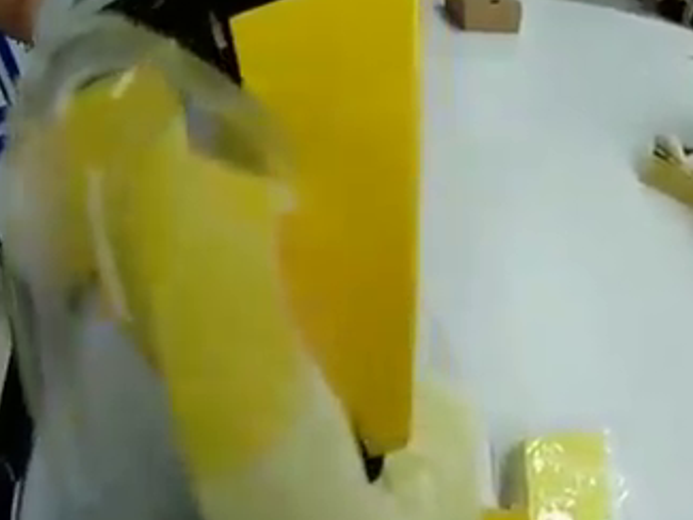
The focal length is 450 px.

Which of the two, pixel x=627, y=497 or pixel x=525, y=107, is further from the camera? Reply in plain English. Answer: Pixel x=525, y=107, by depth.
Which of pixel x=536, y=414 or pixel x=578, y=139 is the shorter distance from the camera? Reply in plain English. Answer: Pixel x=536, y=414 is closer.
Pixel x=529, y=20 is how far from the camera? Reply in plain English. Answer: 44.0 inches from the camera.
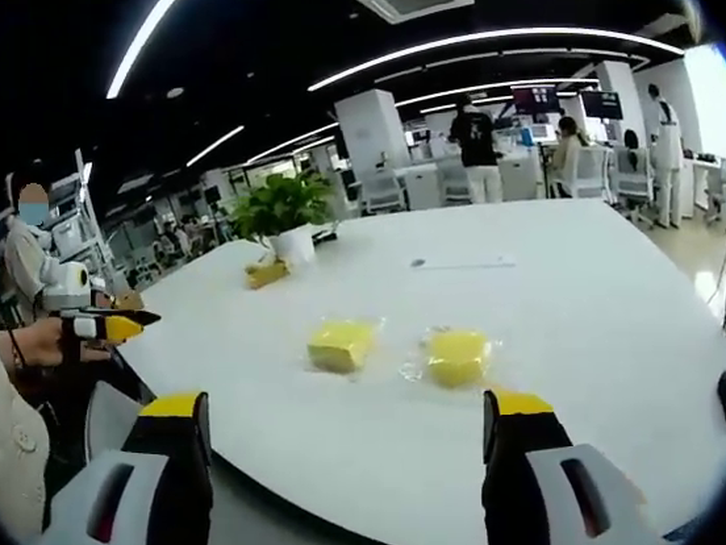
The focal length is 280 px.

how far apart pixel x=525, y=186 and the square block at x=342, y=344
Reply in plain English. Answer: Approximately 123.6 inches.
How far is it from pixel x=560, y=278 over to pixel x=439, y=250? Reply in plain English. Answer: I'd say 13.8 inches.
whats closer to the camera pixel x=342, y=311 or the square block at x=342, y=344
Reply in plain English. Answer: Should be the square block at x=342, y=344.
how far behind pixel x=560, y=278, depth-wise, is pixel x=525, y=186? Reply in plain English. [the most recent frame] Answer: Just about 87.0 inches.
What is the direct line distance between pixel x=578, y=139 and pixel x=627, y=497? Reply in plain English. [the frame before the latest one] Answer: About 22.1 inches, straight-line.
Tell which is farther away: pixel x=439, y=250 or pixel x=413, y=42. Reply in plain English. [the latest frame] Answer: I'd go with pixel x=413, y=42.
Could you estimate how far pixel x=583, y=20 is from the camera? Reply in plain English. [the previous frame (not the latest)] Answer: About 45.1 inches.
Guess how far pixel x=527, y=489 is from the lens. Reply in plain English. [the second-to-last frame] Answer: The camera is 11.2 inches from pixel x=527, y=489.
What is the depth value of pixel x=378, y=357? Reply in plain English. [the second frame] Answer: Looks like 16.6 inches.
